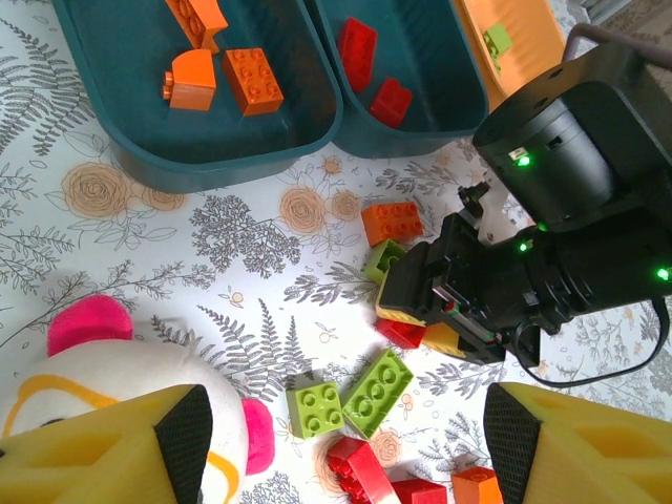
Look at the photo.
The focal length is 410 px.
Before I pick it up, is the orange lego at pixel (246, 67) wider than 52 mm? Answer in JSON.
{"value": false}
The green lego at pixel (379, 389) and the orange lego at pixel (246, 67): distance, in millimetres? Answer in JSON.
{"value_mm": 272}
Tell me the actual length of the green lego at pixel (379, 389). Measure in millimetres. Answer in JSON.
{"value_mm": 63}
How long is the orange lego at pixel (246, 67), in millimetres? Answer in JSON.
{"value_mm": 52}
